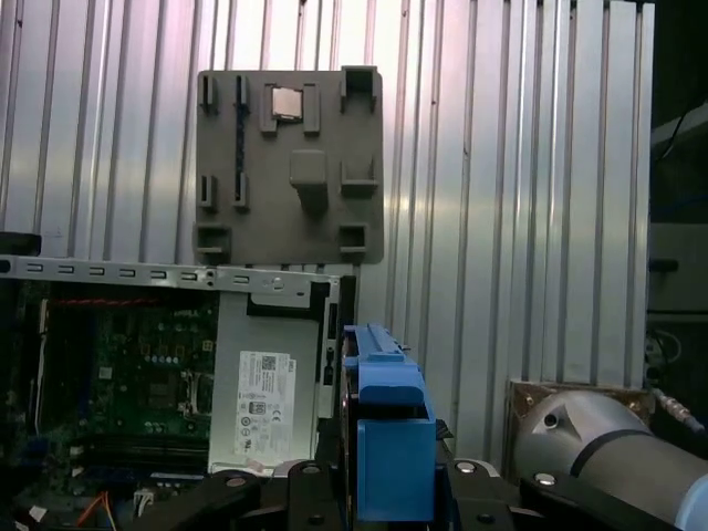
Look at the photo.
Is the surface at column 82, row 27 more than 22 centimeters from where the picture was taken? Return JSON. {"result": true}
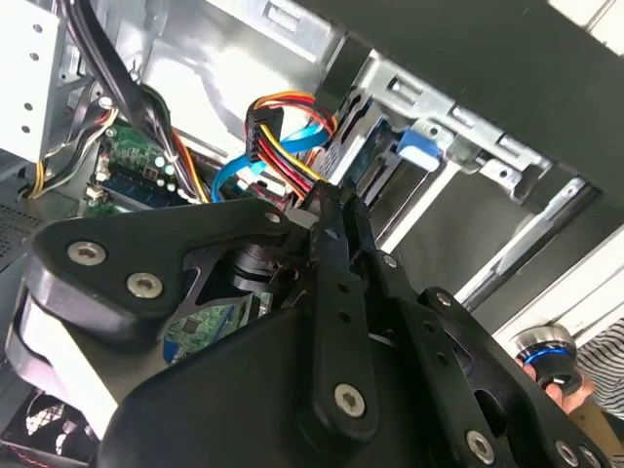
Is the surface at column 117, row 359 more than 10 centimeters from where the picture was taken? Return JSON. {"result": false}
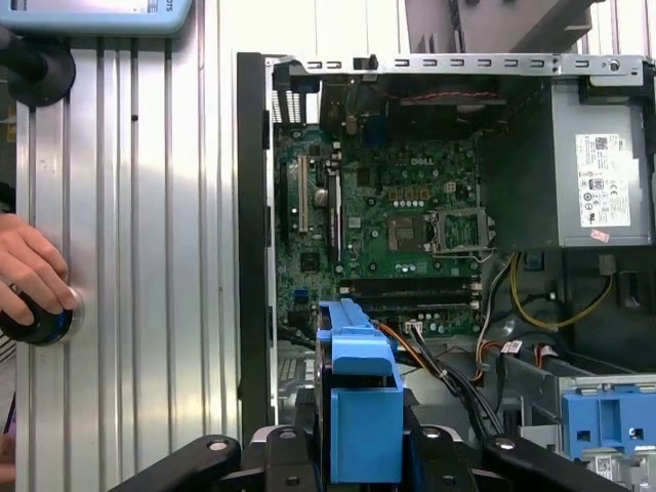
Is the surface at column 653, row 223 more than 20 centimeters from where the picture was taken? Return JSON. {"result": true}
